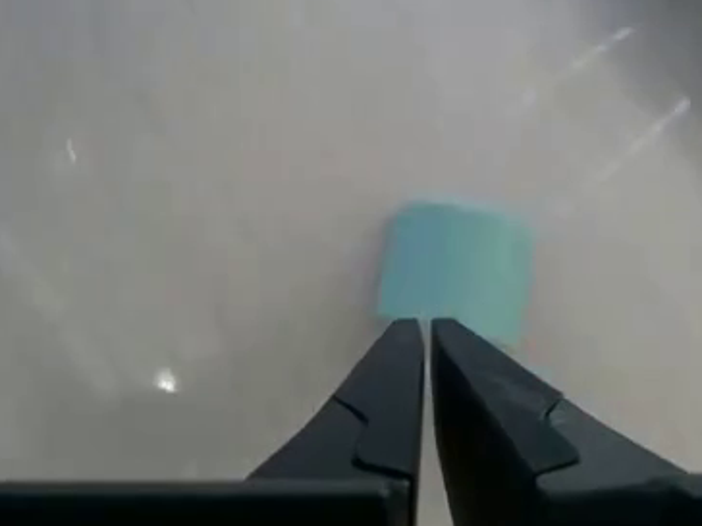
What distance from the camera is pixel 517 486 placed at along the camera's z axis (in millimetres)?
65

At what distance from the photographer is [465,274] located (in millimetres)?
158

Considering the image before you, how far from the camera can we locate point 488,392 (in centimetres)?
7.7

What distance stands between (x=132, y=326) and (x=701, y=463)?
15.3 centimetres

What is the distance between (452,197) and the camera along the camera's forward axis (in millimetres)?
170

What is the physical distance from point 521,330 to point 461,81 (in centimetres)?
7.2

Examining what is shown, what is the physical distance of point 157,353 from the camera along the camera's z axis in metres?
0.158

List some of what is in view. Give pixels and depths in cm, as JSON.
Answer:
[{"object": "mint block", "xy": [456, 264], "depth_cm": 15.8}]

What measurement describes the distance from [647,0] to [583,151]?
0.055 metres

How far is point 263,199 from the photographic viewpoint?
0.544 feet

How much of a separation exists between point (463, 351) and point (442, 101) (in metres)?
0.102

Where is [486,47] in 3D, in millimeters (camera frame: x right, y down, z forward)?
(40, -63, 178)

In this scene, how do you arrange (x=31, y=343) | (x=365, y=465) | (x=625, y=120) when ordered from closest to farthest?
(x=365, y=465), (x=31, y=343), (x=625, y=120)

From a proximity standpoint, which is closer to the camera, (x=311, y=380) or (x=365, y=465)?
(x=365, y=465)

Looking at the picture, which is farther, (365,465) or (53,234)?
(53,234)

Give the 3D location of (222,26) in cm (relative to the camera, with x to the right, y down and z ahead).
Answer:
(-3.5, -6.6, 17.3)

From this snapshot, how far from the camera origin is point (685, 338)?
169 millimetres

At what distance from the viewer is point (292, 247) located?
164mm
